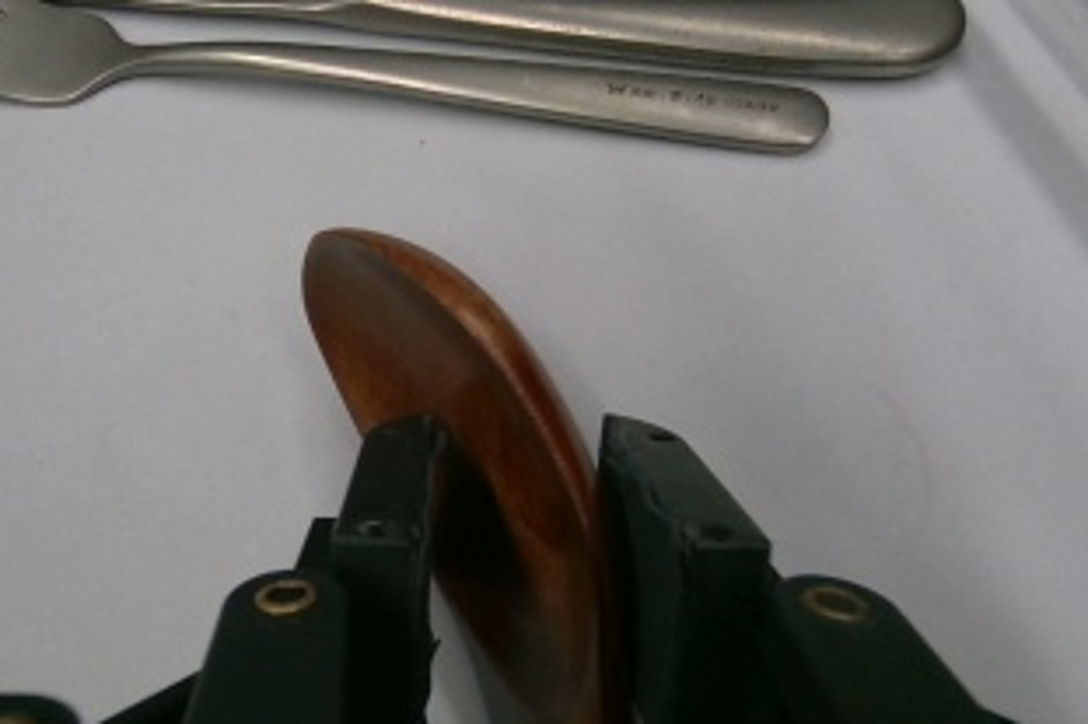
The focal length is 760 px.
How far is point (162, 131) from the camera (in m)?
0.140
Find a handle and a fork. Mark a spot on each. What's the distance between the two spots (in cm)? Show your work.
Handle: at (711, 113), depth ≈ 12.9 cm
Fork: at (29, 50), depth ≈ 14.6 cm
Difference in the image plane ≈ 12.7 cm
Depth difference = 14.6 − 12.9 = 1.7 cm
Straight-line distance = √(difference in the image plane² + depth difference²) = √(12.7² + 1.7²) = 12.8 cm
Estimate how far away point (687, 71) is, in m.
0.135
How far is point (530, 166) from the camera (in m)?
0.132
